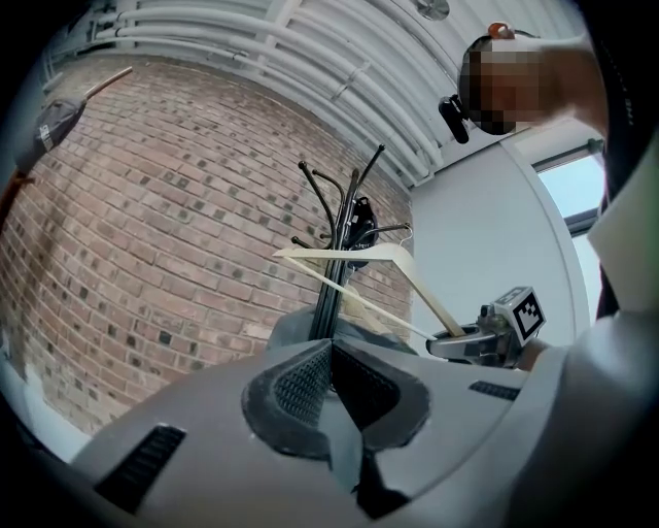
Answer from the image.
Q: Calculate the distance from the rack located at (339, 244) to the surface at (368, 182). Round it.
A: ~0.91 m.
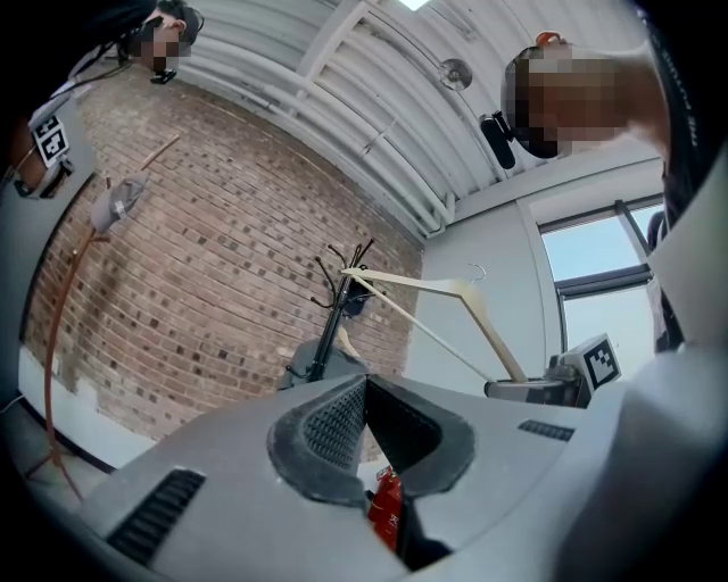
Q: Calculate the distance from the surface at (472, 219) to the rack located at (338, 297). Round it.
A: ~1.65 m.
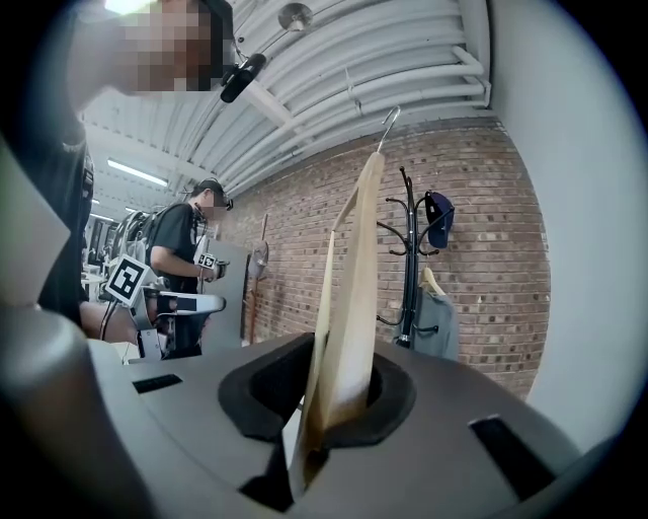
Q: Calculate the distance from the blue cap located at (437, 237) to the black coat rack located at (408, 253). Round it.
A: ~0.22 m.
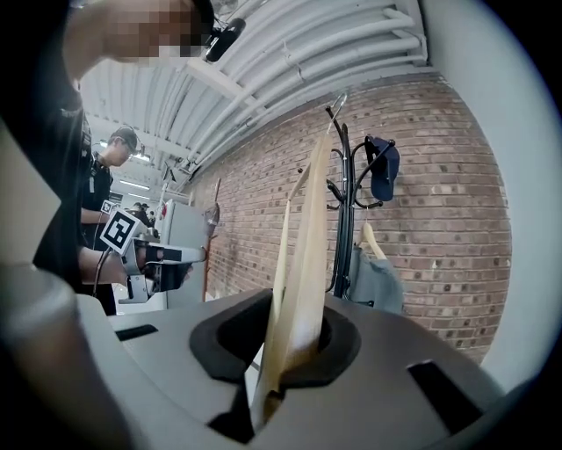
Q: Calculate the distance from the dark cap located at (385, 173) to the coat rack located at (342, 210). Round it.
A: ~0.27 m.
